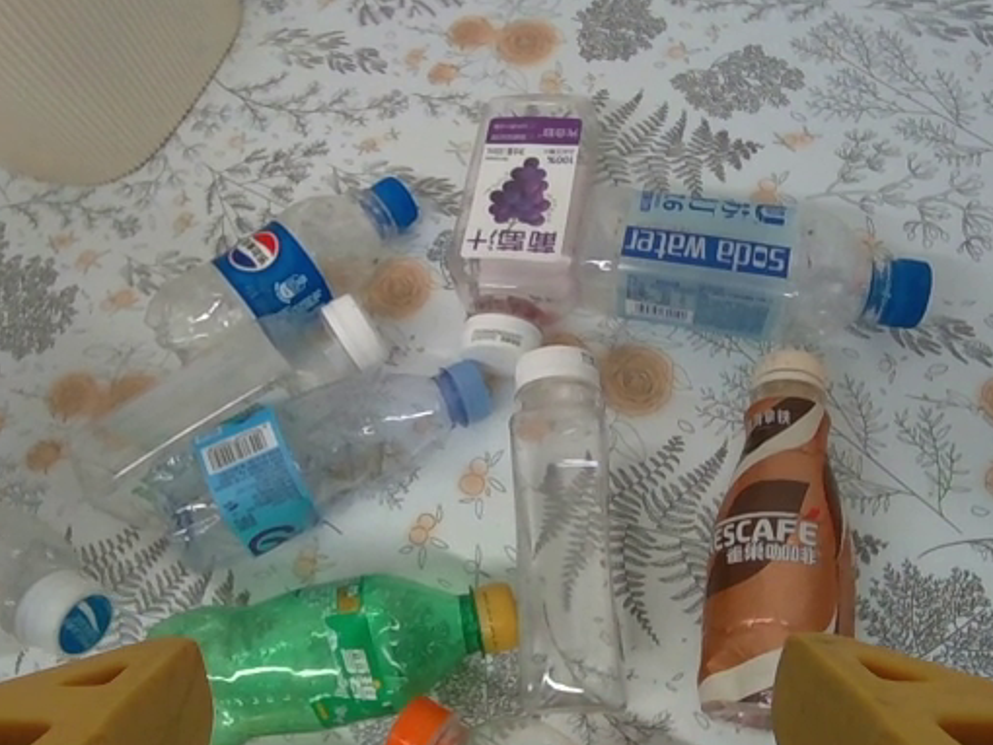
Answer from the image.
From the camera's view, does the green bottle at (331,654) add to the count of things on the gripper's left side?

yes

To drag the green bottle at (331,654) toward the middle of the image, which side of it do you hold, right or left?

right

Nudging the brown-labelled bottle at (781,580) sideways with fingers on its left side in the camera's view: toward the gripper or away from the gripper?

away from the gripper

